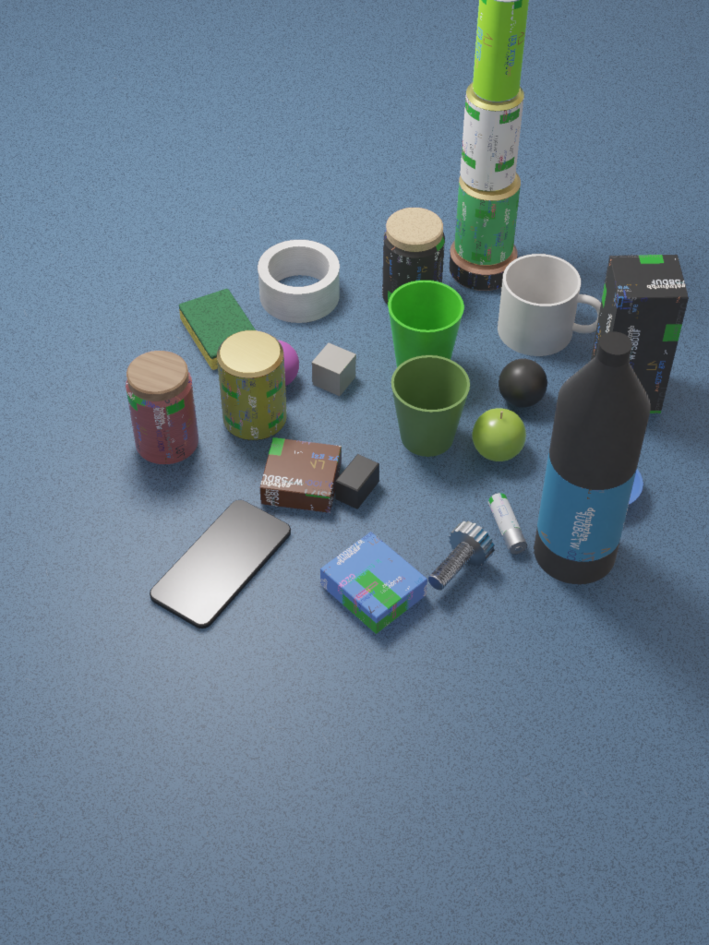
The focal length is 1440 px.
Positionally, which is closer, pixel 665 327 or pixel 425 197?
pixel 665 327

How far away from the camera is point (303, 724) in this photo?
1.405 m

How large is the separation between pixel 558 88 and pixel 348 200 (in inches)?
15.78

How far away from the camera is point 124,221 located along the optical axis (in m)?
1.901

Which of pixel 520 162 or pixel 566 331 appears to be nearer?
pixel 566 331

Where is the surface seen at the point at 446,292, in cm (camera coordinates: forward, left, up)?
(167.1, -10.7, 21.0)

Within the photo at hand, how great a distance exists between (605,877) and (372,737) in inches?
10.00

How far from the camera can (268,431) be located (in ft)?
5.370

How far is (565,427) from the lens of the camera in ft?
4.468

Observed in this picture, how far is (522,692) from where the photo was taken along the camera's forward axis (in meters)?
1.430

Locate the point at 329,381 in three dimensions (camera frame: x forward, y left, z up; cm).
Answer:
(168.5, 3.0, 10.7)

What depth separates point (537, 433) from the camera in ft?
5.434

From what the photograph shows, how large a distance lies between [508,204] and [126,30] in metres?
0.794

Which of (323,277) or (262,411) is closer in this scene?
(262,411)

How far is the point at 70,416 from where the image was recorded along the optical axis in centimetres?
167.1

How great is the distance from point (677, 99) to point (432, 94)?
354mm

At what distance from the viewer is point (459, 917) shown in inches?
50.30
